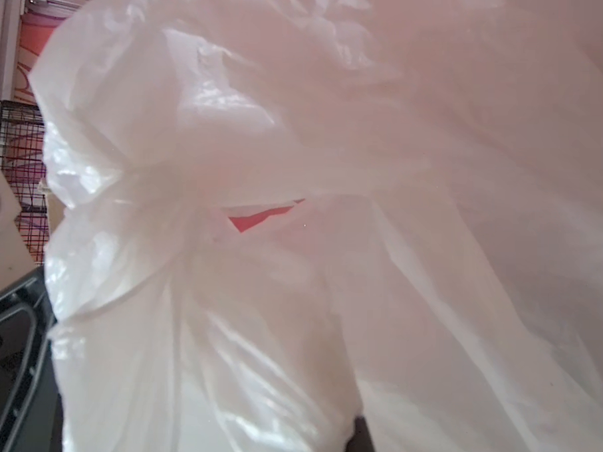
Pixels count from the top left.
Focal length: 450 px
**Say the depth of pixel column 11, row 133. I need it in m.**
0.669

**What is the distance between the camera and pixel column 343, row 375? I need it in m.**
0.090

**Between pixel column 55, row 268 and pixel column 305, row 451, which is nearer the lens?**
pixel column 305, row 451

